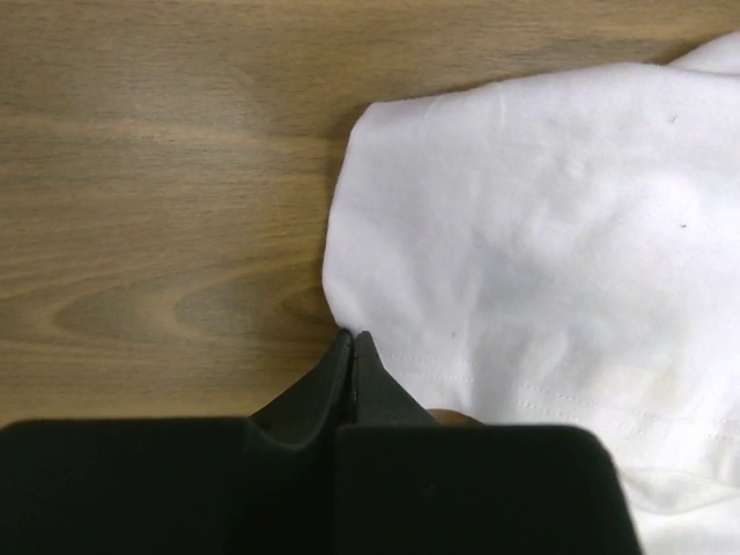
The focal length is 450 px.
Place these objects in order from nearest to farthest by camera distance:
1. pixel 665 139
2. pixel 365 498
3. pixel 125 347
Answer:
pixel 365 498 → pixel 665 139 → pixel 125 347

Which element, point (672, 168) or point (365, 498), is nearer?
point (365, 498)

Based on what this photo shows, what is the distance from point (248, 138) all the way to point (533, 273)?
0.310 ft

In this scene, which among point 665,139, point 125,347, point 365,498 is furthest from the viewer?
point 125,347

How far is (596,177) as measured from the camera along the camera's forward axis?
5.04 inches

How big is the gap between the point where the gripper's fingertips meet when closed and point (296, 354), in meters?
0.021

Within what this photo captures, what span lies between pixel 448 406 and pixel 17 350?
0.141 m

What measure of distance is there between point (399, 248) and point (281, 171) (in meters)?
0.042

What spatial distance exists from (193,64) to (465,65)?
7.5 cm

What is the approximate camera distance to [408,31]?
0.409ft

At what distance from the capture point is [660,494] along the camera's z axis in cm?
16.2

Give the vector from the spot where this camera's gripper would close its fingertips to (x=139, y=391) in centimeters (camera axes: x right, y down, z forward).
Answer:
(-7.2, 1.8, 0.1)

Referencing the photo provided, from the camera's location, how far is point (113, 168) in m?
0.126

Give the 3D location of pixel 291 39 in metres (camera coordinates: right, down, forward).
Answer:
(-0.022, -0.066, 0.122)

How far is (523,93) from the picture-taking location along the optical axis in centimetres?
11.7

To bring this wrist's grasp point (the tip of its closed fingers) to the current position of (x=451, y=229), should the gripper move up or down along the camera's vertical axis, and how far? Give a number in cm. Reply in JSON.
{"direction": "up", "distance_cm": 3.5}

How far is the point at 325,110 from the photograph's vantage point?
12.9cm

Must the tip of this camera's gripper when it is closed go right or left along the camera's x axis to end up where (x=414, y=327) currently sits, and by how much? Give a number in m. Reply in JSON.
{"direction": "right", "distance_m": 0.020}

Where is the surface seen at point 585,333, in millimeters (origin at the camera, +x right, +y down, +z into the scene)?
(69, 16, 146)

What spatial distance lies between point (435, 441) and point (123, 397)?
0.150 m

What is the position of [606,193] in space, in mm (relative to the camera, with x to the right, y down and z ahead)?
(67, -26, 130)

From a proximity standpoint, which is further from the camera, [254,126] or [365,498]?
[254,126]

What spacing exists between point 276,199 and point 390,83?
0.047m

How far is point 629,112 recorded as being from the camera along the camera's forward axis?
11.9cm

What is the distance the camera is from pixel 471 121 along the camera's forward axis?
0.122 meters

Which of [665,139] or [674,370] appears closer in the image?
[665,139]

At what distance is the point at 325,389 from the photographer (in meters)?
0.095
